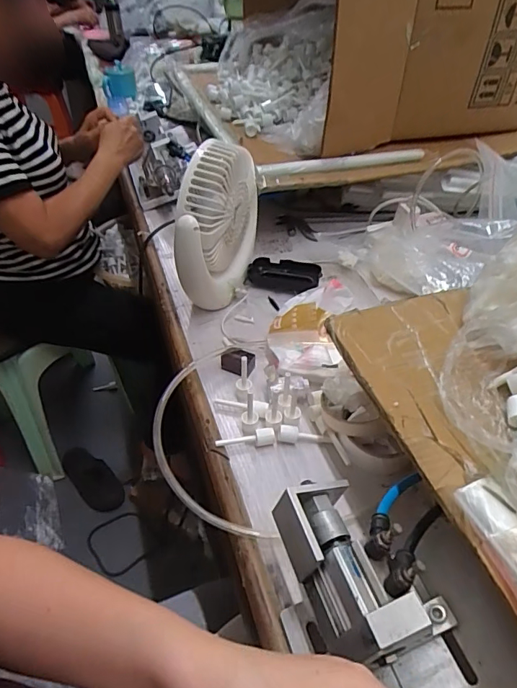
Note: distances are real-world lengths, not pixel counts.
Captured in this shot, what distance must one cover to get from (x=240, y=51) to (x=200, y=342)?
2.742 ft

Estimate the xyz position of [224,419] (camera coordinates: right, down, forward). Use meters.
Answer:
(-0.040, 0.089, 0.538)

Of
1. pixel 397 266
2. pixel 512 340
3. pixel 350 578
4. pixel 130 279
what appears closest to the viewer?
pixel 350 578

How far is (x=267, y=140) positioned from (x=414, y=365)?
1.872ft

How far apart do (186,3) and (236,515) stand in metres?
2.27

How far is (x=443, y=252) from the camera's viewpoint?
667 mm

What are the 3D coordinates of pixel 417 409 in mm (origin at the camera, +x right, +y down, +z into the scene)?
(132, 54, 378)

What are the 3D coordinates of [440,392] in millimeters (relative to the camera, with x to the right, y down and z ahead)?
(153, 41, 384)

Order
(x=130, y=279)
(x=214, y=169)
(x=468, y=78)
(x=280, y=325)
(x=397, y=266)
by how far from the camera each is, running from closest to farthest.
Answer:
(x=214, y=169) < (x=280, y=325) < (x=397, y=266) < (x=468, y=78) < (x=130, y=279)

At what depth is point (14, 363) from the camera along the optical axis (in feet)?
3.35

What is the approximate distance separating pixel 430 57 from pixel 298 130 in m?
0.24

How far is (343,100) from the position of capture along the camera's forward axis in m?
0.72

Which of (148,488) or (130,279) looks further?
(148,488)

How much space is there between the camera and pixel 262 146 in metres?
0.81

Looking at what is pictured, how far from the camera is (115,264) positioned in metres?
1.04

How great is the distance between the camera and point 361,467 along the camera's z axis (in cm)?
47.5

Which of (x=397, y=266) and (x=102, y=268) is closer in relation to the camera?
(x=397, y=266)

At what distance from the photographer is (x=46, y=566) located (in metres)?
0.30

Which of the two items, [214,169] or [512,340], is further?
[214,169]

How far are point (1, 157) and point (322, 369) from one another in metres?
0.60

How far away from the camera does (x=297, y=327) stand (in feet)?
1.95

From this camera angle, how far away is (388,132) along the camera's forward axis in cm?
82.1

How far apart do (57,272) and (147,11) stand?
1959 millimetres
